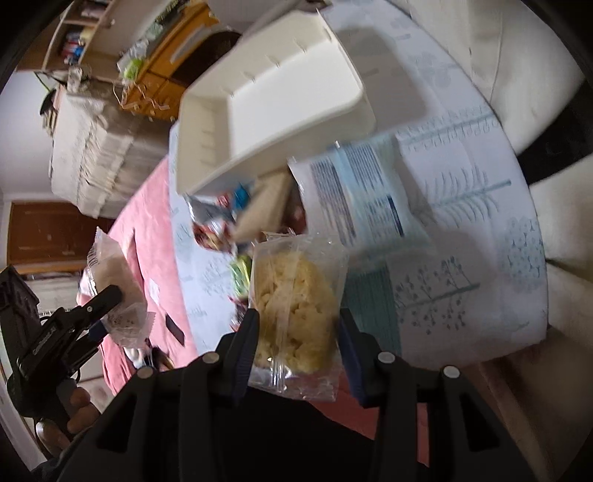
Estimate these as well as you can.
Query: What's the camera's distance to the flat blue-and-white packet at 367,193? [mm] Leave out the unit.
Result: 218
Query: What's the z-distance of the empty white tray at 274,100 from the camera? [mm] Leave out the unit.
Result: 323
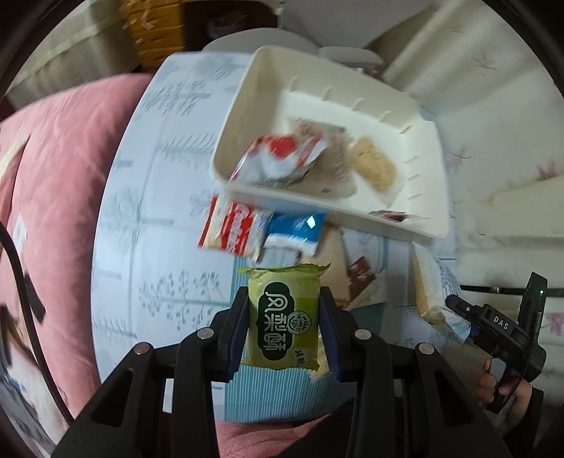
Query: What's the camera's distance to the table at 148,218? [mm] Leave out the unit.
Result: 256
Query: What's the z-distance of the surface at 255,205 from the camera? [mm] Leave out the unit.
Result: 262
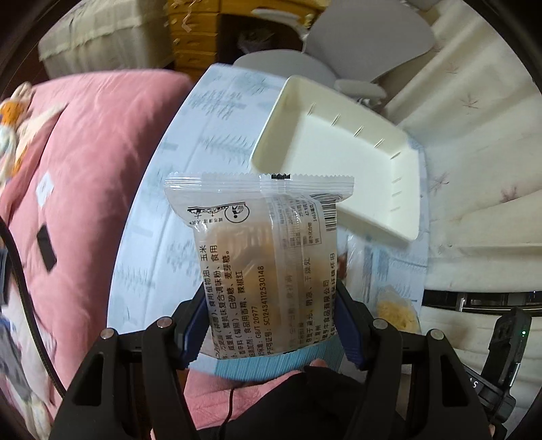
Query: What's the camera's distance to the empty white tray at 339,152? [mm] Leave out the unit.
Result: 405
Query: What's the z-distance of the surface at 203,211 from the camera? [mm] Leave out the unit.
Result: 94
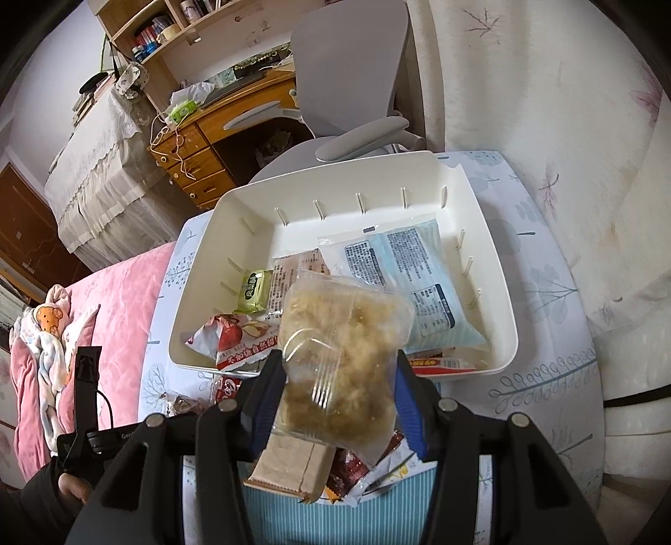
Query: What's the camera's distance to the surface at 452,132? [mm] Leave out the unit.
Result: 355
Query: What's the z-distance of the red-and-white packet at 235,340 from the camera? [mm] Leave out the unit.
Result: 215
